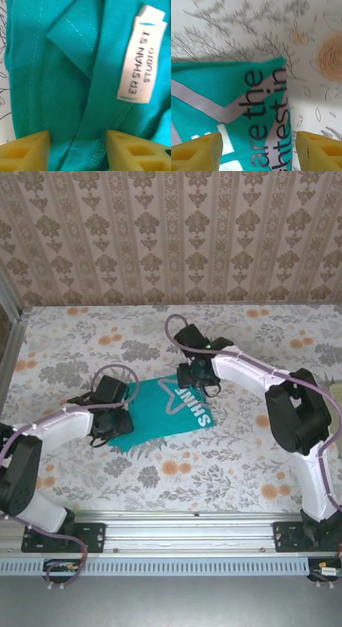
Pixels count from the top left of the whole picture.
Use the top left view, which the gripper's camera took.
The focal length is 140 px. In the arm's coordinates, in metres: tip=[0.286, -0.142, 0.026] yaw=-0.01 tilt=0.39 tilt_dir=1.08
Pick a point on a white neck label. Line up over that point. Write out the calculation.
White neck label: pixel (141, 56)
Where the gripper would land: (77, 136)
Gap right in the picture: about 0.033 m
Gap up in the picture: about 0.051 m
Picture right, in the arm's axes = (cos(yaw), sin(yaw)) = (cos(-0.01), sin(-0.01)) = (1.000, -0.010)
Picture up, in the arm's axes = (-sin(yaw), cos(yaw)) = (0.010, 1.000)
Move = gap right * picture right + gap up * picture up = 0.033 * (1.000, -0.010) + 0.051 * (0.010, 1.000) = (0.034, 0.051) m
New position = tip + move = (0.286, -0.142) + (0.034, 0.051) = (0.320, -0.091) m
Length of the move = sqrt(0.034^2 + 0.051^2) = 0.061 m
Lined up to begin with (within 0.02 m)? 0.061 >= 0.02, so no
